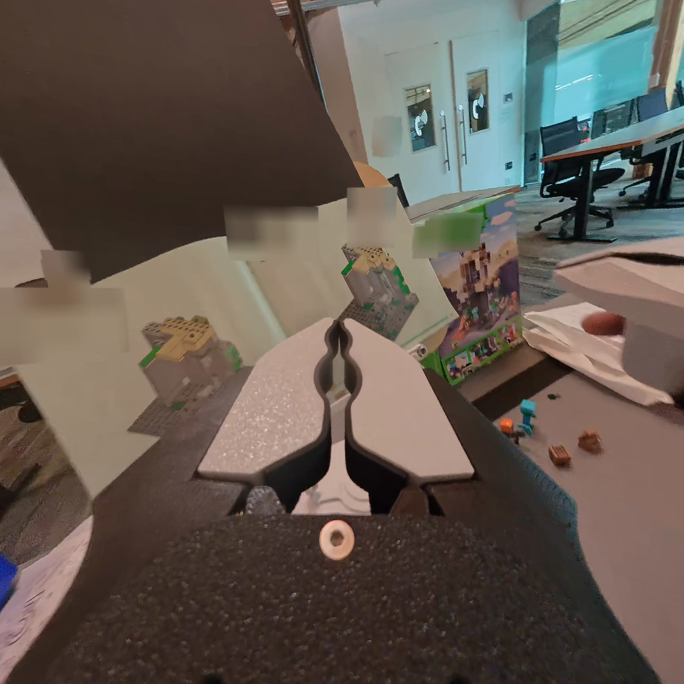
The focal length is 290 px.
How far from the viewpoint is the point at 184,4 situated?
27.2cm

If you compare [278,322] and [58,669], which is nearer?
[58,669]

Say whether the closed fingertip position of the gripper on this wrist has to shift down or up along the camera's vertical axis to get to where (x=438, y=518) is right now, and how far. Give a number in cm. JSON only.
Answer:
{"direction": "down", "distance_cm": 4.1}

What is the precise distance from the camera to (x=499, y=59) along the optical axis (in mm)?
4497

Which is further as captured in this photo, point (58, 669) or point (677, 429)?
point (677, 429)

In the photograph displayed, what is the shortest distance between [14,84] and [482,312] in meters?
0.57

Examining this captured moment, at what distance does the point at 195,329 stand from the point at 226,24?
1.013 feet

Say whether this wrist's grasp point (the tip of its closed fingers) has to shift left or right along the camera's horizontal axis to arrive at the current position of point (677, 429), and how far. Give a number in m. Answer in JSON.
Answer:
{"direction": "right", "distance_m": 0.392}

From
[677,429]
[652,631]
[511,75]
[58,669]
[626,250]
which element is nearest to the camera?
[58,669]

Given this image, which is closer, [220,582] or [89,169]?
[220,582]

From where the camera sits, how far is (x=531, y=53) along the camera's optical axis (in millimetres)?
4535

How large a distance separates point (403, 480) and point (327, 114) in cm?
37.6

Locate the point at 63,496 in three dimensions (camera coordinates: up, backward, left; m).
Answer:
(-0.864, -1.605, 1.557)

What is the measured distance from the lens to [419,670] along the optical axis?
3.7 cm

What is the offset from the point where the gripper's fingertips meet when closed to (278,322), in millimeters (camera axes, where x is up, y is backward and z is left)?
(9, -126, 58)

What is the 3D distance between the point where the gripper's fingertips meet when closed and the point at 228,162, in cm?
22.7

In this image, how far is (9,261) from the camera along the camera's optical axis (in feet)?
10.63

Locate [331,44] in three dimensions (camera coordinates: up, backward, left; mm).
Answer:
(3983, -3845, 146)

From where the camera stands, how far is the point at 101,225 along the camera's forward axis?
0.750 ft

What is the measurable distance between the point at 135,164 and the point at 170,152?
3.0 cm

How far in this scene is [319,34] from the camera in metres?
3.91

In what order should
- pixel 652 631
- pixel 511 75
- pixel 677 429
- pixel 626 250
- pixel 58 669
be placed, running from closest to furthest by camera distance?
pixel 58 669
pixel 626 250
pixel 652 631
pixel 677 429
pixel 511 75

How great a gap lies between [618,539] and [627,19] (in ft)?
21.11

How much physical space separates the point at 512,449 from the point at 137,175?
320 millimetres

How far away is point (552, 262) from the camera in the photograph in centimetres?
246.4

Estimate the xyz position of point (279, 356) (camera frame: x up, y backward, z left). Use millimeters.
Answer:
(-5, -99, 22)

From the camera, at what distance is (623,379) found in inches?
15.05
